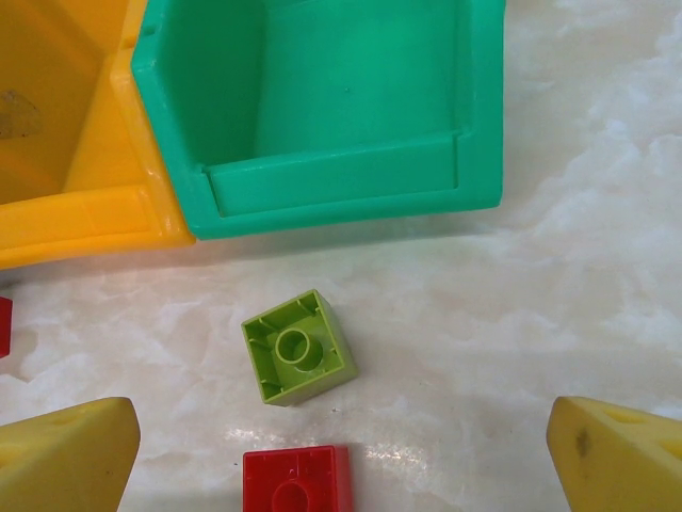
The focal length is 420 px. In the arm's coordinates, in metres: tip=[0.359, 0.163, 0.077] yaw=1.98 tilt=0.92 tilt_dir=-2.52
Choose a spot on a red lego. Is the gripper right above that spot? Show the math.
Red lego: pixel (299, 479)
Where the gripper would land: (393, 433)
Gap right in the image ≈ -0.028 m
Gap up in the image ≈ -0.014 m
Image right, in the arm's axes = (cos(yaw), sin(yaw)) = (cos(1.98), sin(1.98)) = (-0.398, 0.917)
Image up, in the arm's axes = (-sin(yaw), cos(yaw)) = (-0.917, -0.398)
Move = gap right × image right + gap up × image up = -0.028 × (-0.398, 0.917) + (-0.014) × (-0.917, -0.398) = (0.024, -0.020) m
Goal = tip + move = (0.359, 0.163) + (0.024, -0.020) = (0.383, 0.143) m
Length of the move = √(0.024² + (-0.020)²) = 0.031 m
Lined up (within 0.02 m)? 0.031 ≥ 0.02, so no
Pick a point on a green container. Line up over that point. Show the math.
Green container: pixel (299, 112)
Where the gripper would land: (393, 433)
Gap right in the image ≈ -0.038 m
Gap up in the image ≈ 0.156 m
Image right, in the arm's axes = (cos(yaw), sin(yaw)) = (cos(1.98), sin(1.98)) = (-0.398, 0.917)
Image up, in the arm's axes = (-sin(yaw), cos(yaw)) = (-0.917, -0.398)
Move = gap right × image right + gap up × image up = -0.038 × (-0.398, 0.917) + 0.156 × (-0.917, -0.398) = (-0.128, -0.097) m
Goal = tip + move = (0.359, 0.163) + (-0.128, -0.097) = (0.231, 0.066) m
Length of the move = √((-0.128)² + (-0.097)²) = 0.161 m
Lined up before moving (within 0.02 m)? 0.161 ≥ 0.02, so no
